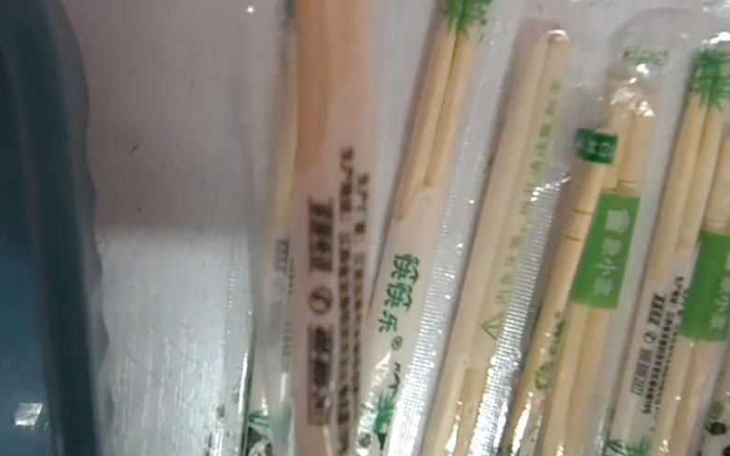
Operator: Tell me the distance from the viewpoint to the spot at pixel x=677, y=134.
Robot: Roughly 15.7 cm.
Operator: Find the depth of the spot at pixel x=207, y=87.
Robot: Roughly 13.3 cm.
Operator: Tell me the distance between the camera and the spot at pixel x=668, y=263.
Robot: Roughly 16.4 cm.
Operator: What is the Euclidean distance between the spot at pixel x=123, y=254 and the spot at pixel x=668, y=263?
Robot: Roughly 13.4 cm.
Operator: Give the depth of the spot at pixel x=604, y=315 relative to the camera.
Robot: Roughly 16.4 cm.
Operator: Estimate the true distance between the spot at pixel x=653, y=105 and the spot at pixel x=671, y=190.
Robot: Roughly 2.1 cm.
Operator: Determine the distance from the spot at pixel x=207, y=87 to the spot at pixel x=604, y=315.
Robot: Roughly 11.1 cm.
